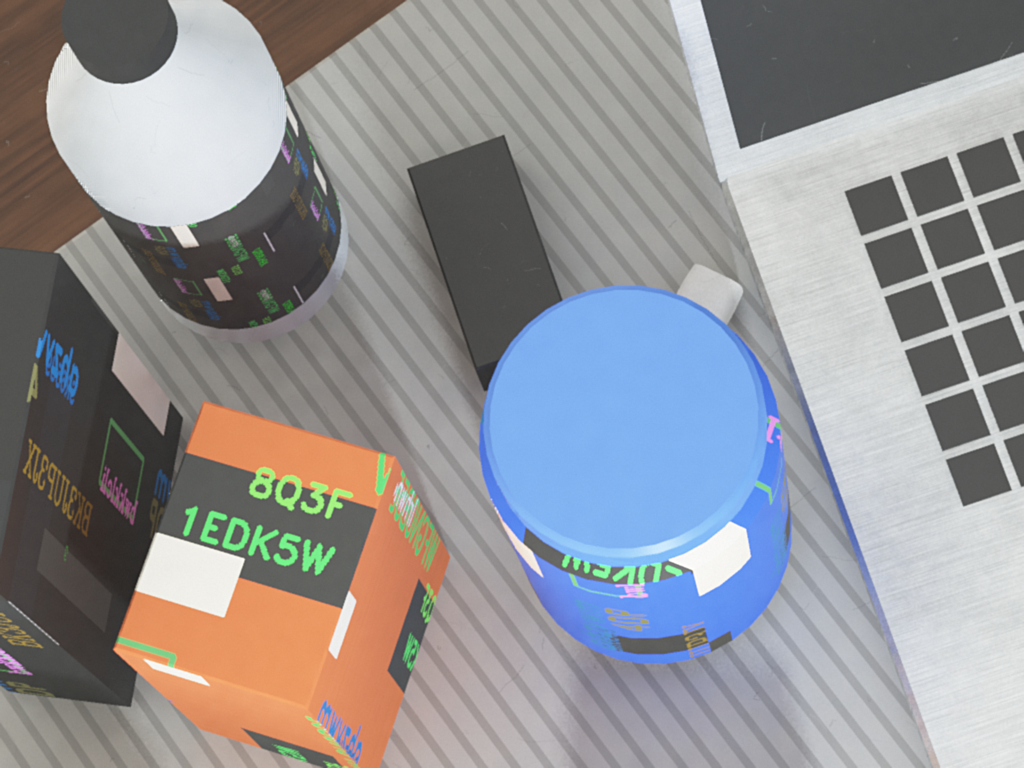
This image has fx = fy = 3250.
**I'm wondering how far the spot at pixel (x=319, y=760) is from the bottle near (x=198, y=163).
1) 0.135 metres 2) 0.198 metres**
2

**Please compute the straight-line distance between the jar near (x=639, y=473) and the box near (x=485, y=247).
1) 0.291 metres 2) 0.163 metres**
2

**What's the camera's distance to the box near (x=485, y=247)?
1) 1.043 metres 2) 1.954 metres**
1

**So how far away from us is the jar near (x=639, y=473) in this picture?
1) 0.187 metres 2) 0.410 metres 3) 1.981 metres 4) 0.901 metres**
4

